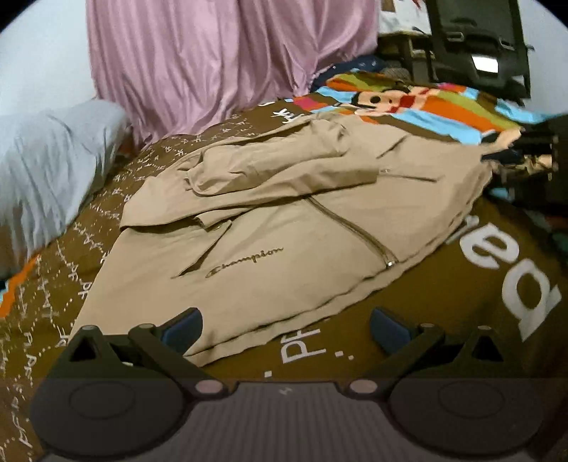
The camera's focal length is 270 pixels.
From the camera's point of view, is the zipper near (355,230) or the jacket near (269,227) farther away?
That's the jacket.
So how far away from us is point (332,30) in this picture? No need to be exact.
Estimated at 1120 millimetres.
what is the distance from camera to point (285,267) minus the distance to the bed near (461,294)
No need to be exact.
85 millimetres behind.
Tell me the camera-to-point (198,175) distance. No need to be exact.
Its depth is about 450 millimetres.
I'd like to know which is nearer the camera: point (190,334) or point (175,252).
Point (190,334) is closest.
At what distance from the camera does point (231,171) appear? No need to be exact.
Its depth is about 386 millimetres.
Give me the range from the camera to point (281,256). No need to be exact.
It's roughly 238 millimetres from the lens.
